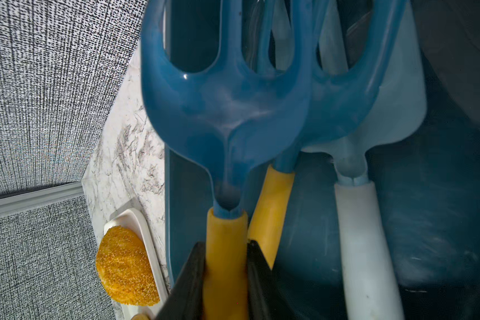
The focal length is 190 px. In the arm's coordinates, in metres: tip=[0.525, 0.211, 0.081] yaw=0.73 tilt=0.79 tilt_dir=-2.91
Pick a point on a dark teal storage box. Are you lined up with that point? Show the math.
Dark teal storage box: pixel (443, 187)
Where the gripper would land if it went straight down: (261, 226)
Gap right in the image ≈ 0.077 m
Gap up in the image ≈ 0.035 m
Image right, in the arm's axes = (cos(yaw), sin(yaw)) = (cos(0.73), sin(0.73)) = (0.745, 0.667)
Image up, in the arm's axes = (-sin(yaw), cos(yaw)) = (-0.667, 0.745)
Move = gap right * image right + gap up * image up = 0.077 * (0.745, 0.667) + 0.035 * (-0.667, 0.745) = (0.034, 0.077) m
Goal = tip + move = (0.525, 0.211) + (0.034, 0.077) = (0.559, 0.288) m
Length of the move = sqrt(0.034^2 + 0.077^2) = 0.084 m
Lined up (within 0.02 m)? 0.084 >= 0.02, so no
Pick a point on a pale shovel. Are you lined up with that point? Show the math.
Pale shovel: pixel (364, 246)
Where the gripper would land if it went straight down: (261, 226)
Gap right in the image ≈ 0.052 m
Gap up in the image ≈ 0.006 m, ignoring height (the point only appears below the landing spot because of the viewpoint)
Image right, in the arm's axes = (cos(yaw), sin(yaw)) = (cos(0.73), sin(0.73)) = (0.745, 0.667)
Image up, in the arm's axes = (-sin(yaw), cos(yaw)) = (-0.667, 0.745)
Move = gap right * image right + gap up * image up = 0.052 * (0.745, 0.667) + 0.006 * (-0.667, 0.745) = (0.035, 0.039) m
Goal = tip + move = (0.525, 0.211) + (0.035, 0.039) = (0.560, 0.250) m
Length of the move = sqrt(0.035^2 + 0.039^2) = 0.052 m
Lined up (within 0.02 m)? 0.052 >= 0.02, so no
